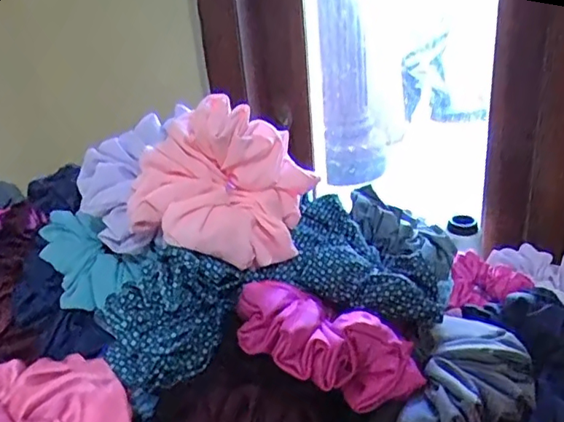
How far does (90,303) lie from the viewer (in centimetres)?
43.9

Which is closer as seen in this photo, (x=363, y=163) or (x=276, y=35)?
(x=276, y=35)

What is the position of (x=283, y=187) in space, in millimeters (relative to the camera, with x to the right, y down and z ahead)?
(1, -17, 408)

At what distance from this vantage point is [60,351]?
439mm

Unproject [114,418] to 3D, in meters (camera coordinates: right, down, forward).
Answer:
(-0.102, 0.127, 0.343)

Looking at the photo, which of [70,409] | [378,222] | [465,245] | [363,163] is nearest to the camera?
[70,409]

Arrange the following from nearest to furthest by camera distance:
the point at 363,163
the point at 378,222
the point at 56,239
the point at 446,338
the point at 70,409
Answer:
the point at 70,409 → the point at 446,338 → the point at 56,239 → the point at 378,222 → the point at 363,163

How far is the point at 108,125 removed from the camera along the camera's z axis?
88.1cm

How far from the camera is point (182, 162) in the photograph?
0.385 metres

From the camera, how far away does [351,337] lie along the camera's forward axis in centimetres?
35.7

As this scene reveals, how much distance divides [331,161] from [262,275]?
89.01 inches

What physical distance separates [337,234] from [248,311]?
0.104m

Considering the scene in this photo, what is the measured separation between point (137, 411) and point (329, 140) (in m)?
2.235

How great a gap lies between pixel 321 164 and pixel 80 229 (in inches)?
86.43

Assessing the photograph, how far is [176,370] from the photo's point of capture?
14.74 inches

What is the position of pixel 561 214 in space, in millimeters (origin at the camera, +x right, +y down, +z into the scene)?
(480, 6, 968)

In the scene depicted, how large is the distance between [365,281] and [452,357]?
7.7 centimetres

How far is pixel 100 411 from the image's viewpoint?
1.137 ft

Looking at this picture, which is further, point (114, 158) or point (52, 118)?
point (52, 118)

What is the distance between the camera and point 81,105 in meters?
0.873

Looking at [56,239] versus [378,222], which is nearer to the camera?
[56,239]

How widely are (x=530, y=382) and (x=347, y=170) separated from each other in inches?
91.84

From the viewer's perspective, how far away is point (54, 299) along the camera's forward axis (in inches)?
18.05
